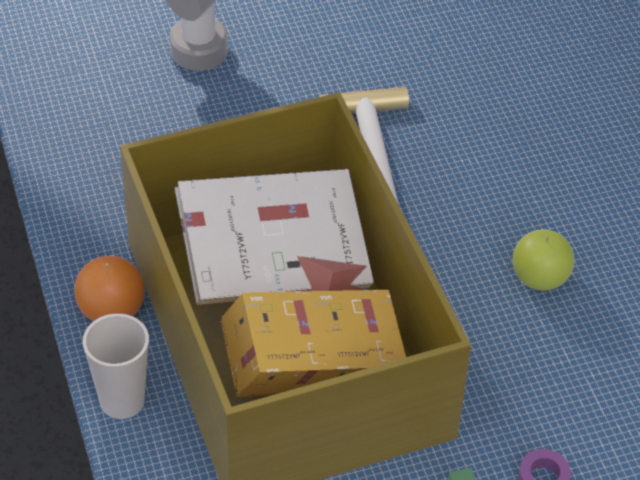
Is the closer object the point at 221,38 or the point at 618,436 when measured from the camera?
the point at 618,436

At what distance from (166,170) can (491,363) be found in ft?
1.40

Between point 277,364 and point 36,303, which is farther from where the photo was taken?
point 36,303

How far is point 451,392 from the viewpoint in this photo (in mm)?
1850

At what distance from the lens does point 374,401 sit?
1.81 metres

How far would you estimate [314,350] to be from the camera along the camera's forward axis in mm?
1829

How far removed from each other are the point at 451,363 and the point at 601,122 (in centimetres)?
55.6

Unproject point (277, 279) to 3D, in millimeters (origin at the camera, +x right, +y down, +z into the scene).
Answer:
(-46, 43, 1914)

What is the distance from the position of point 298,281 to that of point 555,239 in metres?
0.32

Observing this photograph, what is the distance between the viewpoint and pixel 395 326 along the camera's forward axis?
6.191 feet

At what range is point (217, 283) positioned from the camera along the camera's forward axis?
189.0 centimetres

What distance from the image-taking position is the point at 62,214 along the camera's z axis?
2.12 metres

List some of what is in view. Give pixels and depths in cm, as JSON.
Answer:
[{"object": "box", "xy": [307, 337], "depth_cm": 183.3}]

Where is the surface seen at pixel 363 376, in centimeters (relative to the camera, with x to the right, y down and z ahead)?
(4.3, 13.6, 176.9)

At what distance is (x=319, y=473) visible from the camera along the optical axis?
1.88m

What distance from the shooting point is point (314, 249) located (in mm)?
1940

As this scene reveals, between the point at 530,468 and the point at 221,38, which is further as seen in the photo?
the point at 221,38

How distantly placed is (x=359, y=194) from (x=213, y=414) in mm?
351
